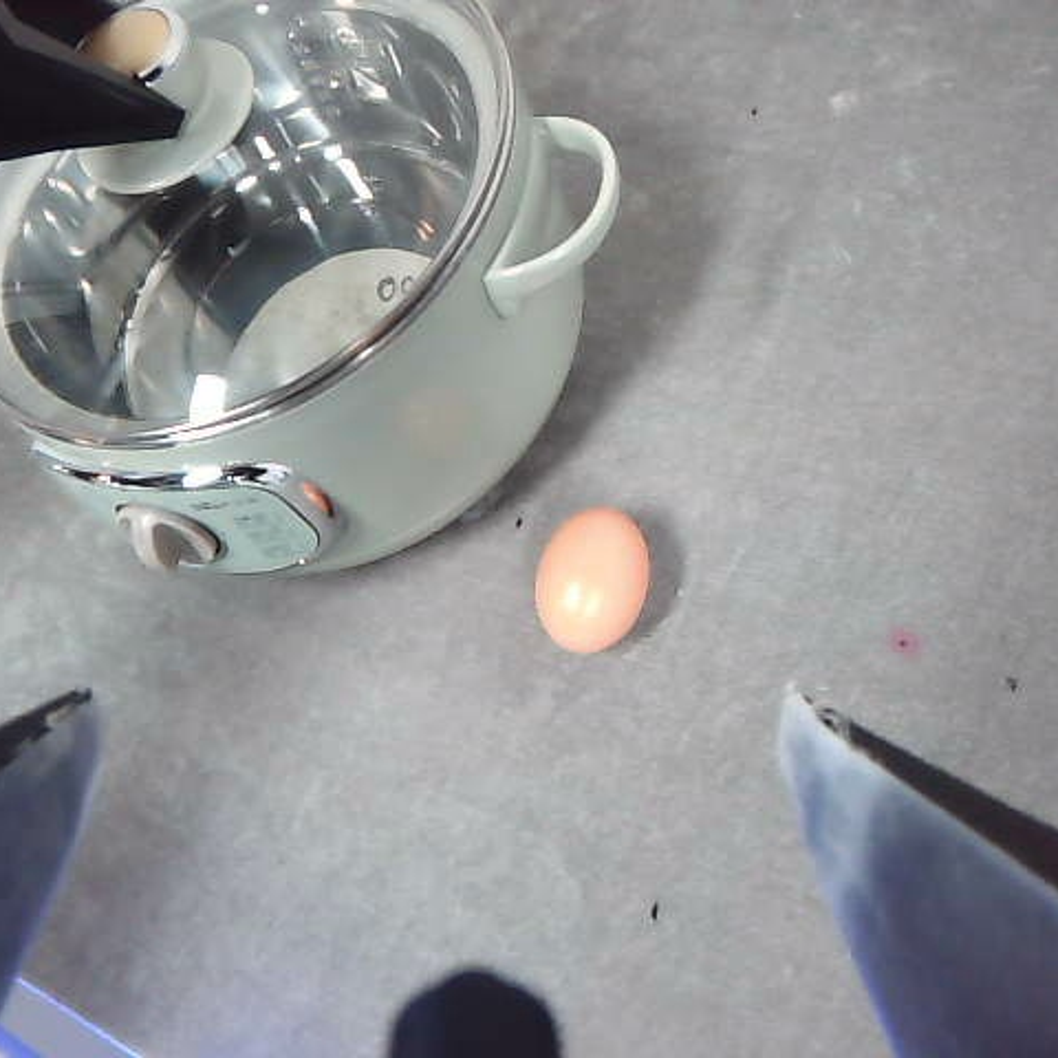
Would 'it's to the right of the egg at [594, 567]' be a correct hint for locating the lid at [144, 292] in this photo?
no
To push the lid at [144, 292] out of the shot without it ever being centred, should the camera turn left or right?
right
